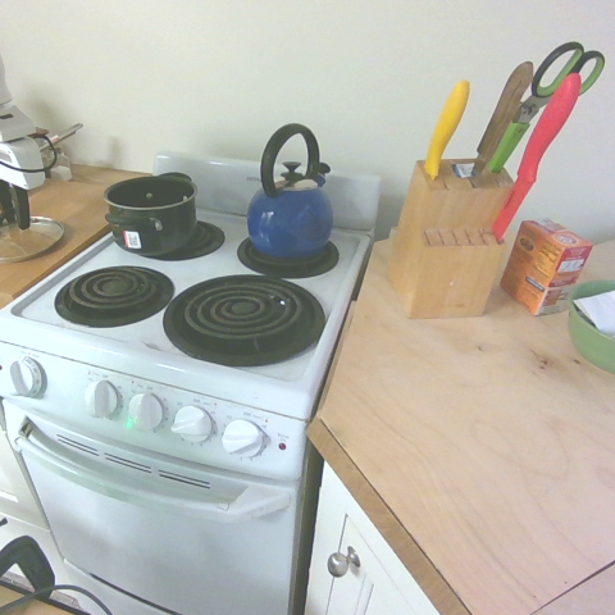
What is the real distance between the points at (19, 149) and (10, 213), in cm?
18.1
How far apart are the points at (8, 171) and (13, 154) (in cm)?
5.3
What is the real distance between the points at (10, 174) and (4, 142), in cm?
5.9
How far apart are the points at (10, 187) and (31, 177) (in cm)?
7.5
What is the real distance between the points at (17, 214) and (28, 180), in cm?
10.8
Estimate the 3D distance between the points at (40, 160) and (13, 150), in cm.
4.5
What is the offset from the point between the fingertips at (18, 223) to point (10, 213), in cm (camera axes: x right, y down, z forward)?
-1.5, -1.9, 0.2
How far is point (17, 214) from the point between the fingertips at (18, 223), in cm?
4.2
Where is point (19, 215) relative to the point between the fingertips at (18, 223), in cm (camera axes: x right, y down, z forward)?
1.9, -0.7, -3.7
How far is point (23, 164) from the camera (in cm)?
78.6
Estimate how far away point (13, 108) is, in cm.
80.4
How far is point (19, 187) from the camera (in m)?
0.853
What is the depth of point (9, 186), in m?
0.852
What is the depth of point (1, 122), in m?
0.767
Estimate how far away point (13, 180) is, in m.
0.818
